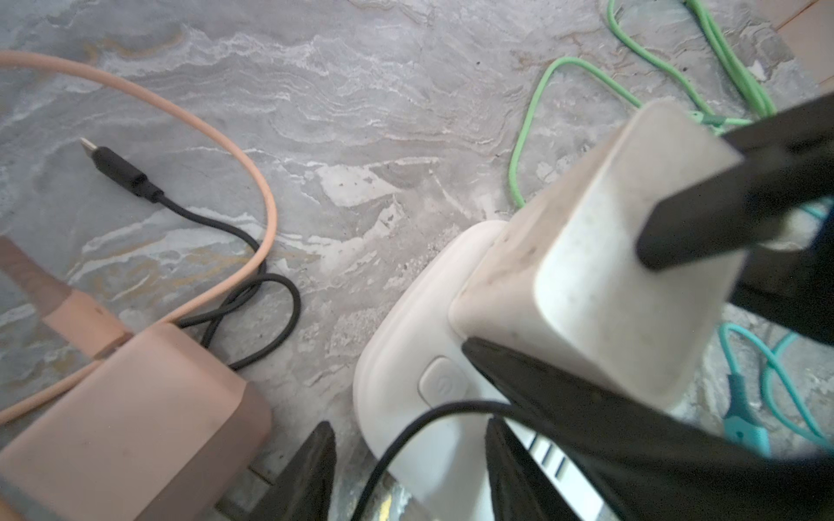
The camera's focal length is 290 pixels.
how much the gripper must go left-right, up-down and front-back for touching the white rounded plastic socket at (396, 356)? Answer in a sentence. Answer: My fingers reach the white rounded plastic socket at (396, 356) once I move 0.1 in to the left, 0.7 in up and 0.5 in forward.
